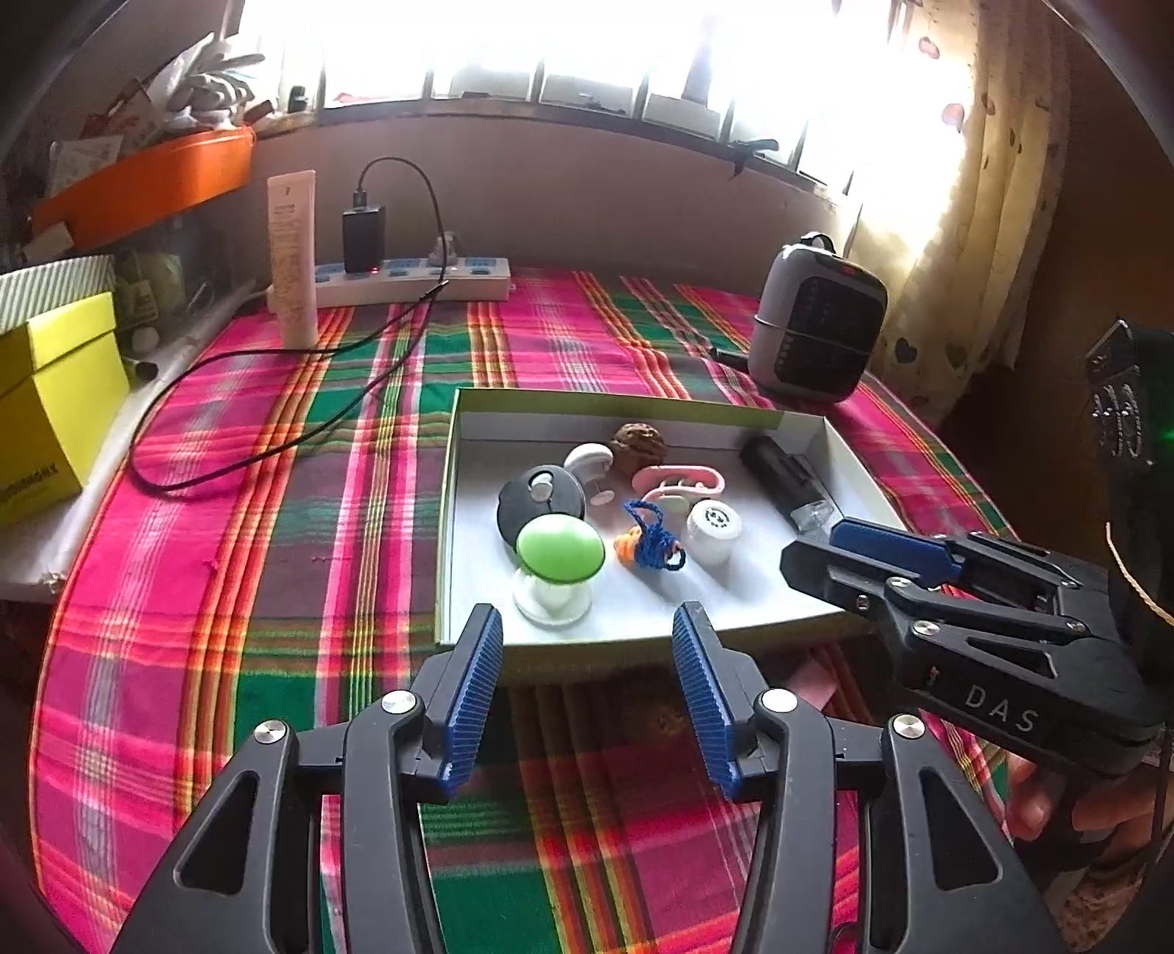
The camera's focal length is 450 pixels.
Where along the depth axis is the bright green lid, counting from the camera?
16.7 cm
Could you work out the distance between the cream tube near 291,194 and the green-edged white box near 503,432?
24.9 cm
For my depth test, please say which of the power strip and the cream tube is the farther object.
The power strip
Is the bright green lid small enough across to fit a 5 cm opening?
Yep
